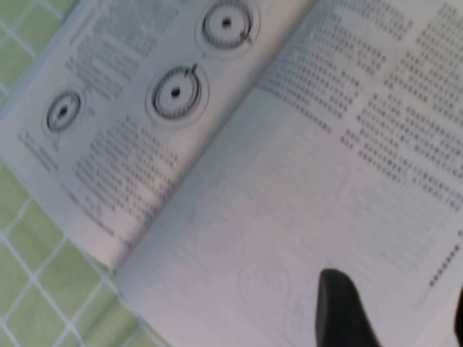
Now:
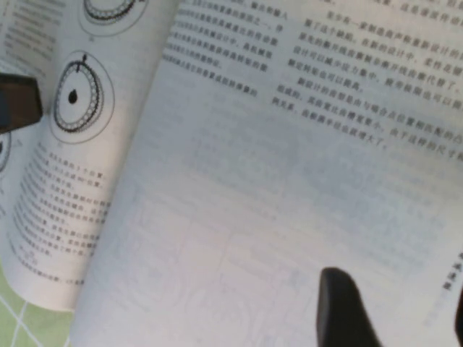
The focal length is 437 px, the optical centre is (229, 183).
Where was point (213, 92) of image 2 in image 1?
[296, 122]
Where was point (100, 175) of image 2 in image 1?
[176, 157]
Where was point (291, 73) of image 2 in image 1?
[356, 124]
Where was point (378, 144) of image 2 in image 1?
[403, 185]
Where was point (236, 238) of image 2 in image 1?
[291, 224]
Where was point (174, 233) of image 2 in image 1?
[241, 211]
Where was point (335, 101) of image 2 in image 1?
[381, 150]
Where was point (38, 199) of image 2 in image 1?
[119, 163]
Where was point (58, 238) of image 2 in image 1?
[126, 198]
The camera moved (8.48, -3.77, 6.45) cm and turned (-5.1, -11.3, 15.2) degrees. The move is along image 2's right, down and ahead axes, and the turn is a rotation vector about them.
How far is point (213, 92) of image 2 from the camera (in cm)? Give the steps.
In image 1: (296, 122)
Lens distortion: small
With the camera's turn undone = (296, 122) rotated by (5.1, 11.3, -15.2) degrees = (364, 50)
Shift in x = 364 − 213 = 151 px
Pixels from centre = 364 − 229 = 135 px
Depth = (focal length × move right − pixels from centre × move ahead) / shift = (437 × 8.48 − 135 × 6.45) / 151 = (3705.76 − 870.75) / 151 = 2835.01 / 151 = 18.8 cm
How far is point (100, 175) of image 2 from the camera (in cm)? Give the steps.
In image 1: (176, 157)
Lens distortion: small
With the camera's turn undone = (176, 157) rotated by (5.1, 11.3, -15.2) degrees = (251, 122)
Shift in x = 251 − 100 = 151 px
Pixels from centre = 251 − 229 = 22 px
Depth = (focal length × move right − pixels from centre × move ahead) / shift = (437 × 8.48 − 22 × 6.45) / 151 = (3705.76 − 141.9) / 151 = 3563.86 / 151 = 23.6 cm
